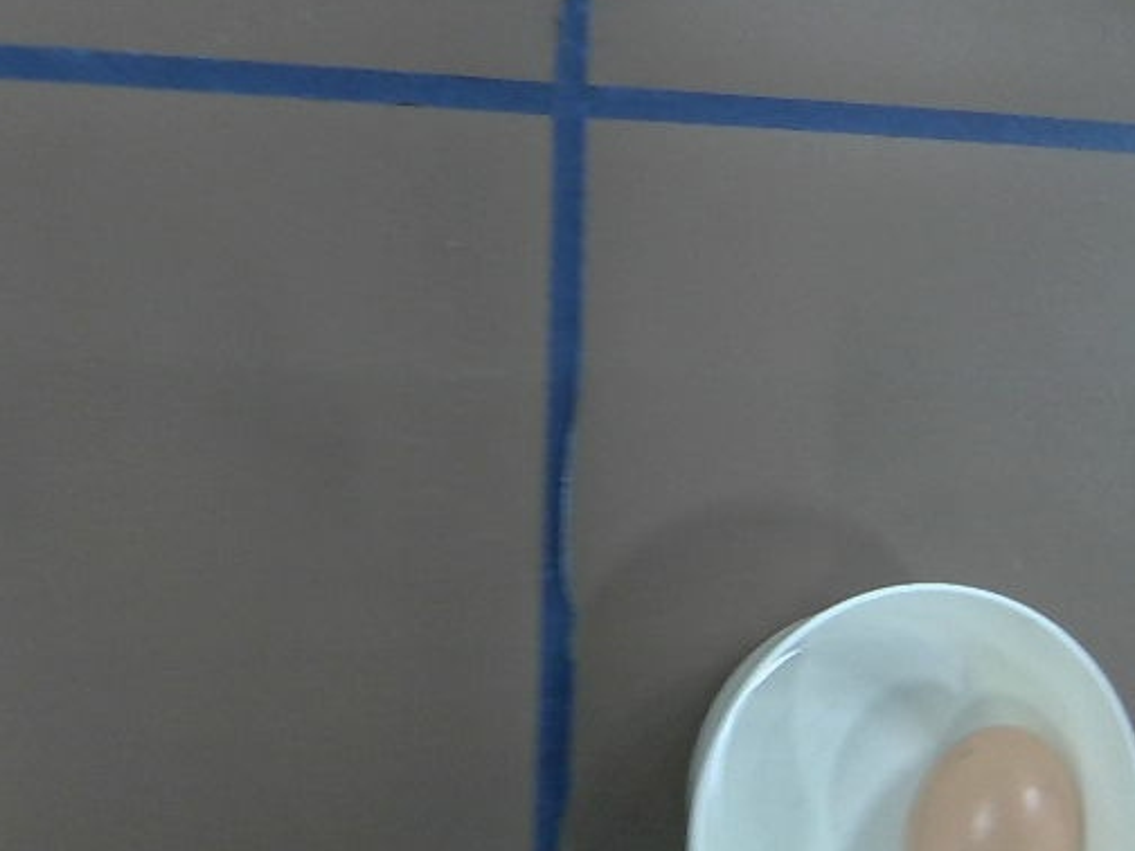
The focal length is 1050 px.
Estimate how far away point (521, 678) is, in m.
0.288
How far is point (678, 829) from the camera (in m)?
0.292
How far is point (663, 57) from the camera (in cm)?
31.4
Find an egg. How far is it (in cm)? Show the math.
Location: (998, 827)
Endpoints: (910, 816), (1082, 816)
Apparent span = 1082 - 910 = 172 px
True span ~ 4.6 cm
Distance from the camera = focal length * true span / apparent span = 1050 * 4.6 / 172 = 28.1 cm
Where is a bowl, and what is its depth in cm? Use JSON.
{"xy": [823, 732], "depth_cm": 29.4}
